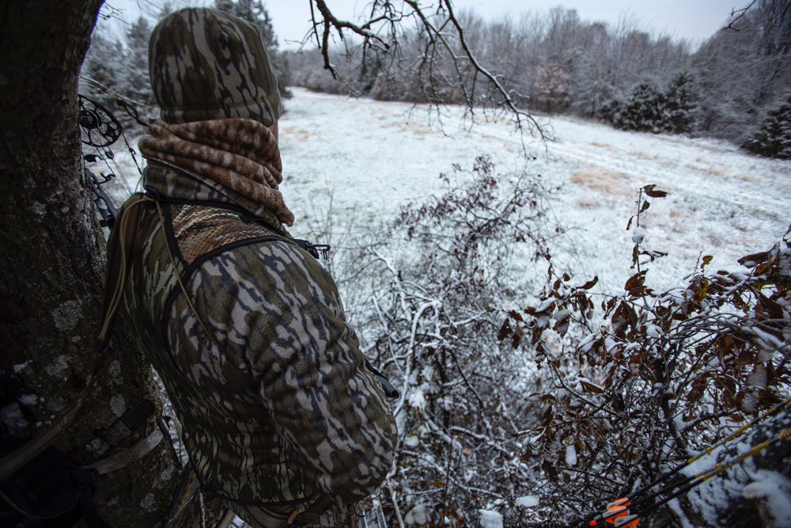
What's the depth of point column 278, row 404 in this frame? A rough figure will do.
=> Approximately 25 inches
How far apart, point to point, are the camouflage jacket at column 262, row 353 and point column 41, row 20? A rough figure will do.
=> Approximately 23 inches
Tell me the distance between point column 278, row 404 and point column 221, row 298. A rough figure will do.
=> Approximately 7 inches
